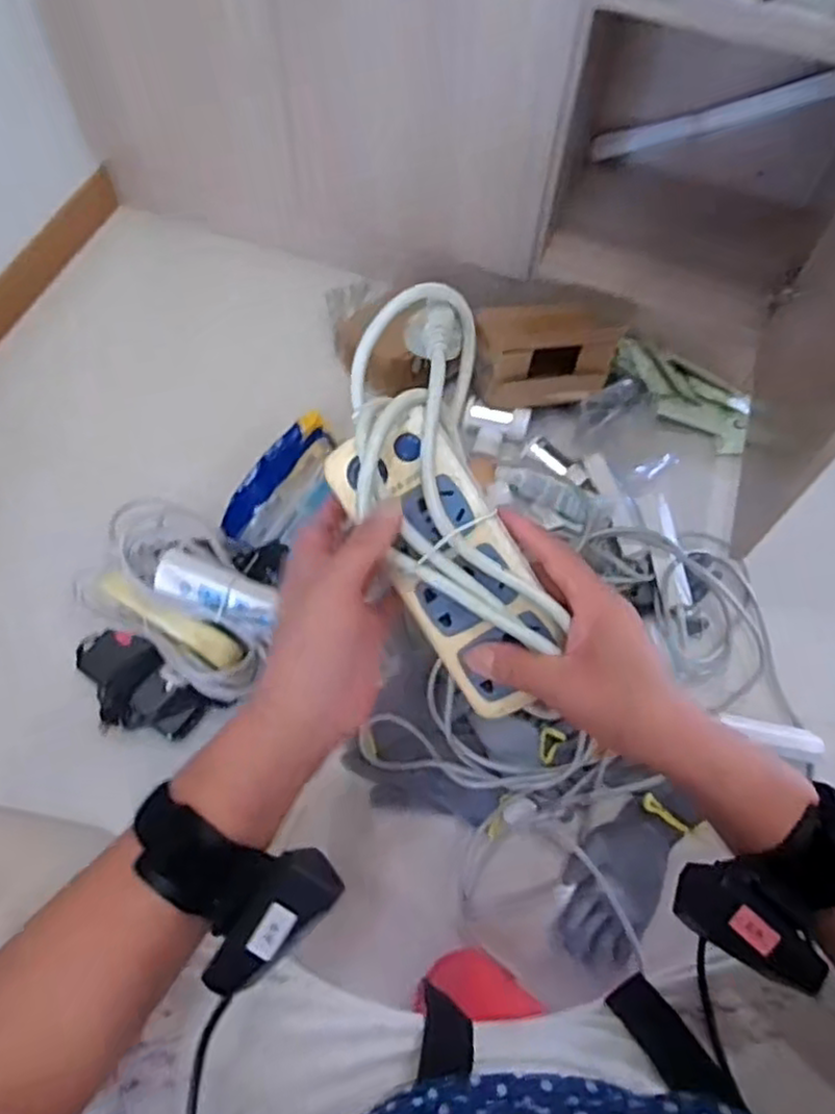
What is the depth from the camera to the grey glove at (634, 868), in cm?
84.1
